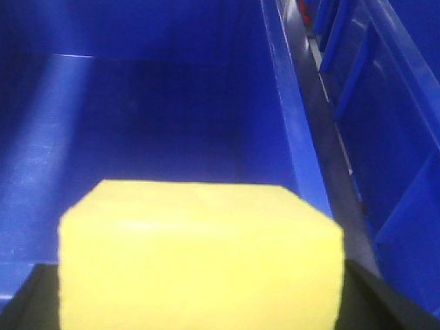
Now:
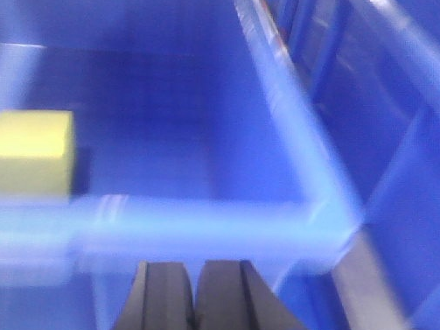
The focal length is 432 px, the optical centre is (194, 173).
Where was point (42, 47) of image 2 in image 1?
[89, 57]
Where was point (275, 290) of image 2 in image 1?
hidden
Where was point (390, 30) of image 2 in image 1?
[408, 75]
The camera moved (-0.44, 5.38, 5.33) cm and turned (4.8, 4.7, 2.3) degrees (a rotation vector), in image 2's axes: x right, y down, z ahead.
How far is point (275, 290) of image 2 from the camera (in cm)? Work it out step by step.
Match in image 1: hidden, so can't triangulate
Depth by eye ≈ 23.5 cm
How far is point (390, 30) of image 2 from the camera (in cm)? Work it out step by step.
Match in image 1: (408, 75)
Lens distortion: small
Without the rotation = (408, 75) rotated by (-4.8, -4.7, -2.3) degrees = (359, 108)
Parallax in y = 108 - 30 = 78 px
Pixels from centre = 108 - 173 = -65 px
Depth = (focal length * move down - pixels from centre * move ahead) / parallax = (432 * 5.38 - (-65) * 5.33) / 78 = (2324.16 - (-346.45)) / 78 = 2670.61 / 78 = 34.2 cm
